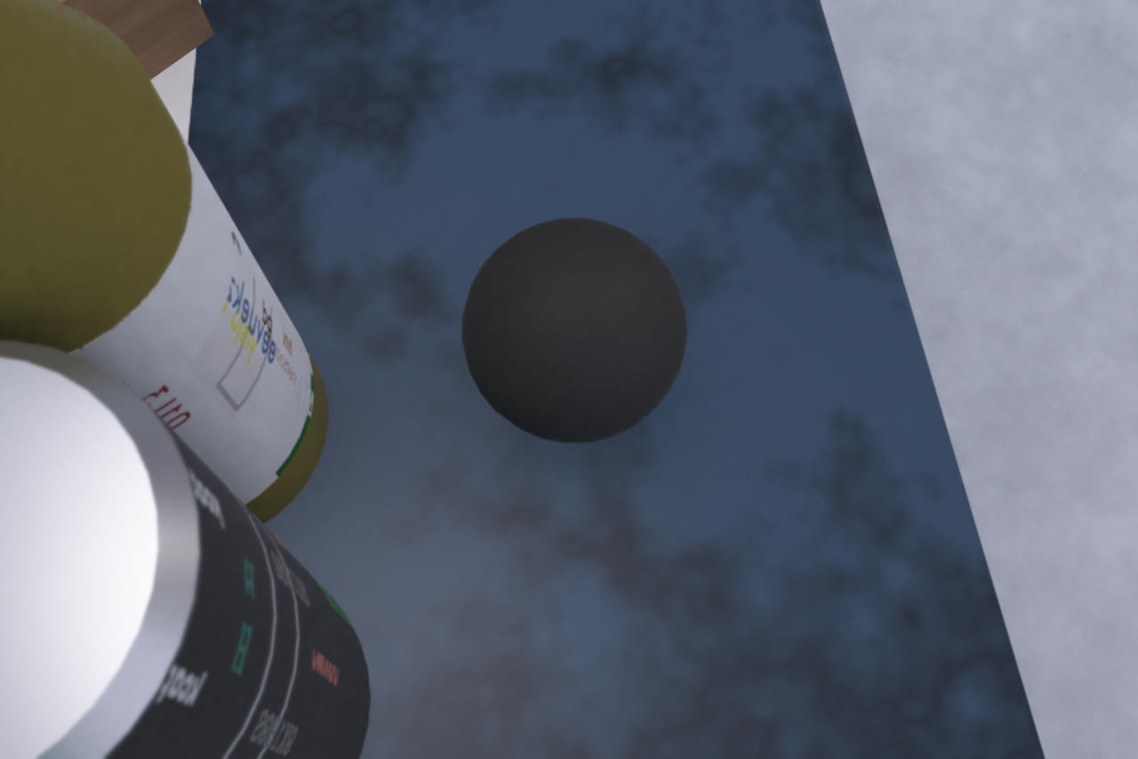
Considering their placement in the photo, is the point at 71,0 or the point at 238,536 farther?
the point at 71,0

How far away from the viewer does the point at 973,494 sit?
997 millimetres

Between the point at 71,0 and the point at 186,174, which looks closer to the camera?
the point at 186,174

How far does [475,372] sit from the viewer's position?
26.8 cm

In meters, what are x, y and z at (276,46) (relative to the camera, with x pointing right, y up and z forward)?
(-0.077, 0.088, 0.339)

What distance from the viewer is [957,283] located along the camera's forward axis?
1067 mm

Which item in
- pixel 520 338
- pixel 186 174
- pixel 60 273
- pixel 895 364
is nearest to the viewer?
pixel 60 273

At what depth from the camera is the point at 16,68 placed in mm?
169

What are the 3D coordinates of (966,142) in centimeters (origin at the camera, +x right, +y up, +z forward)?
(34.6, 20.6, 111.9)

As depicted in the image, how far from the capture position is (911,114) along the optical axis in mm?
1132

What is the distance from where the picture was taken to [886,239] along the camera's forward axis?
309 mm

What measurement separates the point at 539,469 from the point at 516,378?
3.8cm

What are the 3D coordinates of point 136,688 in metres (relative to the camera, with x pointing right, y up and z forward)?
(-0.052, -0.037, 0.155)

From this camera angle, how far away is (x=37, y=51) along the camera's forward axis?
0.173 meters

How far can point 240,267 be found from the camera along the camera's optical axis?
0.231m

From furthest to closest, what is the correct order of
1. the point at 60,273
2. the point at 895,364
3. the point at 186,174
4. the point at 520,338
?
1. the point at 895,364
2. the point at 520,338
3. the point at 186,174
4. the point at 60,273

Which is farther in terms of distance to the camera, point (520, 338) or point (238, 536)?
point (520, 338)

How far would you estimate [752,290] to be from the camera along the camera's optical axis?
0.305m

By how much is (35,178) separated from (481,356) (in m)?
0.107

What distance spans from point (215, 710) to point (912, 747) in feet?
0.491

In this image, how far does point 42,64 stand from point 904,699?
201 millimetres

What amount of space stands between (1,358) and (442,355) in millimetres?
139

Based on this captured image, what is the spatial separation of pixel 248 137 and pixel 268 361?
101mm
